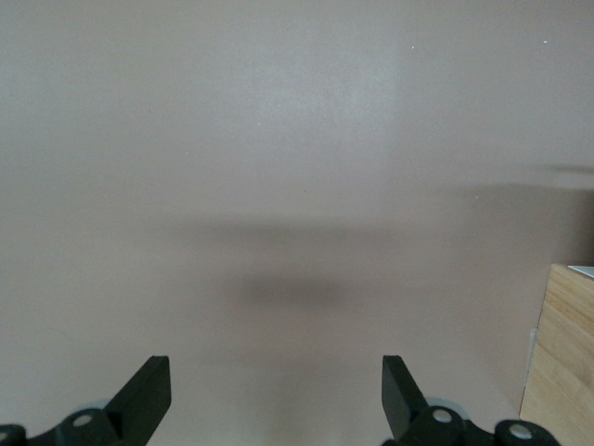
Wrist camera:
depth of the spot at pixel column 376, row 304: 53.6 cm
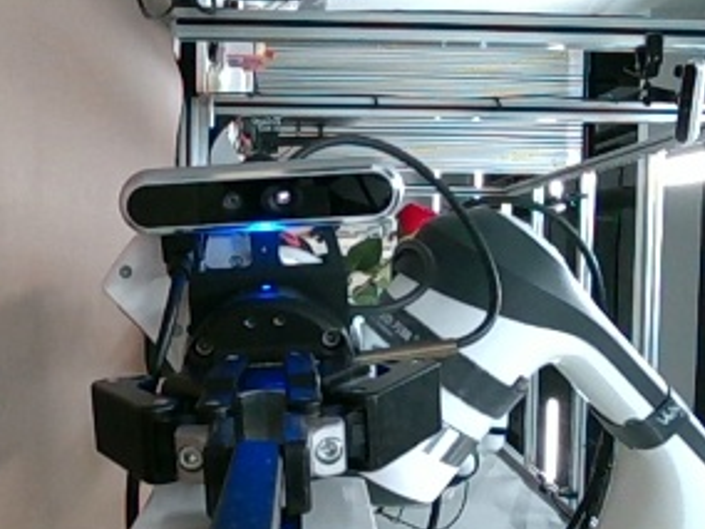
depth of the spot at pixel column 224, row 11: 136.2 cm
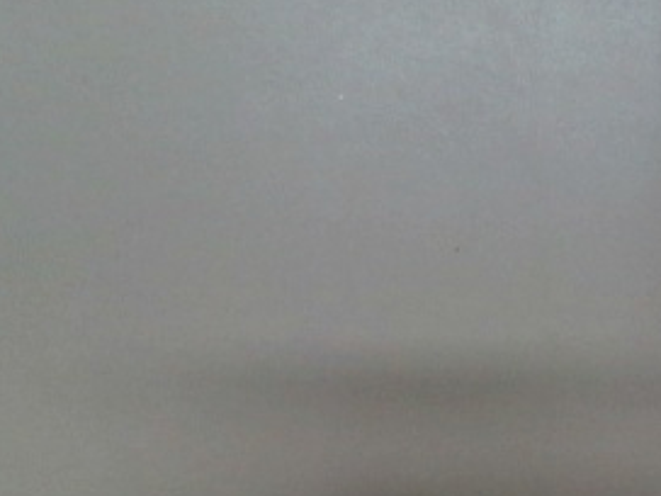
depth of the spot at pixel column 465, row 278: 55.4 cm
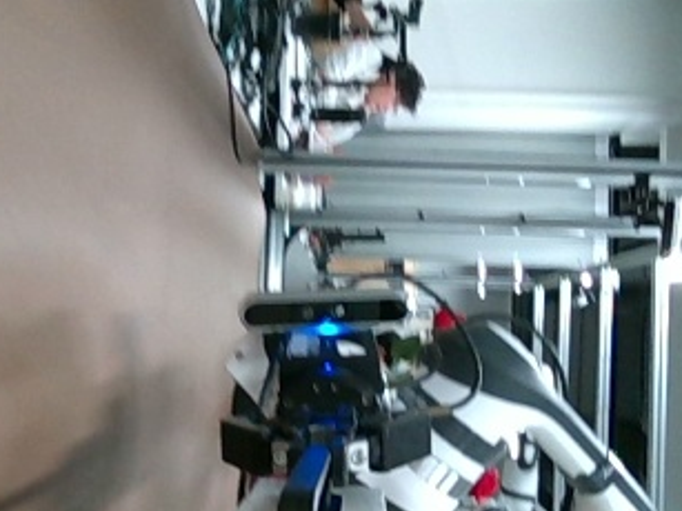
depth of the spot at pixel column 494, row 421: 67.1 cm
